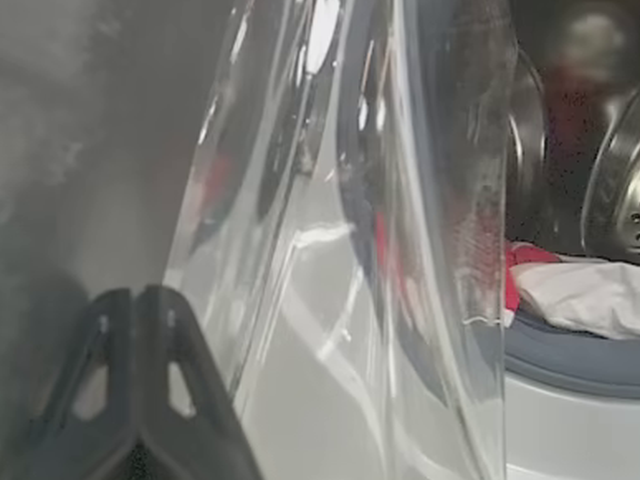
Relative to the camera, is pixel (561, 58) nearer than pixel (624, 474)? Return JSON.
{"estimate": false}
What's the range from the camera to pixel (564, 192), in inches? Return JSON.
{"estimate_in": 34.2}
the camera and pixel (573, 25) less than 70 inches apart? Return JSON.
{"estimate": true}
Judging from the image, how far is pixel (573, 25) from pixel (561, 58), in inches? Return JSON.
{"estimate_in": 1.3}
